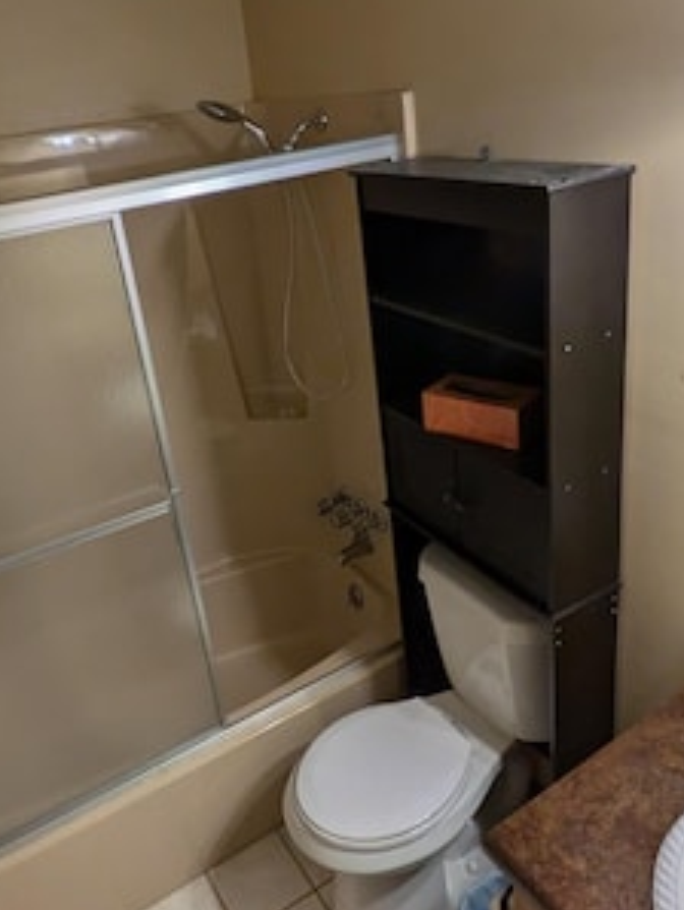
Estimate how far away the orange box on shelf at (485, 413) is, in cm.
146.9
